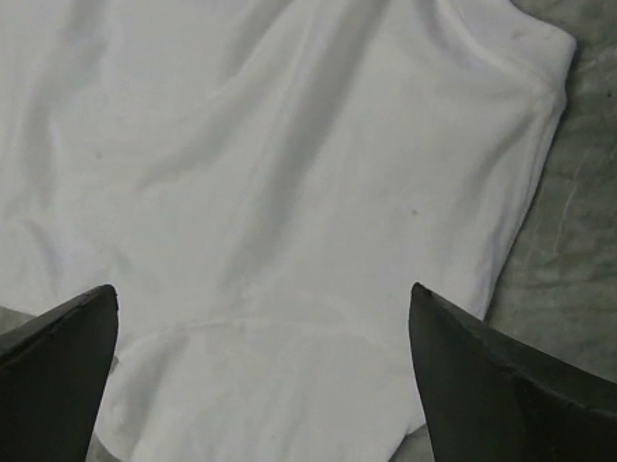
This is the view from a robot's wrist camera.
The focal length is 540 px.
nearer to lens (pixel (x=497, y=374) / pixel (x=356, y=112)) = pixel (x=497, y=374)
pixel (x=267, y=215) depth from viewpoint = 30.7 cm
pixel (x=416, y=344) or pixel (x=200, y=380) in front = pixel (x=416, y=344)
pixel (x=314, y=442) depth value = 30.1 cm
